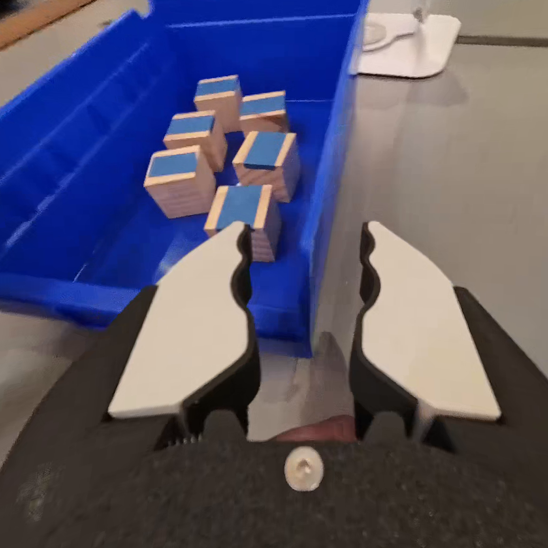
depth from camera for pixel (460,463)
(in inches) Maybe 2.0 in.
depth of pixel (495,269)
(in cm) Maybe 19.0 cm.
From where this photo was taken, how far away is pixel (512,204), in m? Roughly 0.212 m from the viewpoint.
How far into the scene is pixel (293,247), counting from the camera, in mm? That's 233 mm.
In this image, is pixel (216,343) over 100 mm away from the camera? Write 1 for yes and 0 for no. 0
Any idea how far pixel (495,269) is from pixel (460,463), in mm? Close to 184 mm.
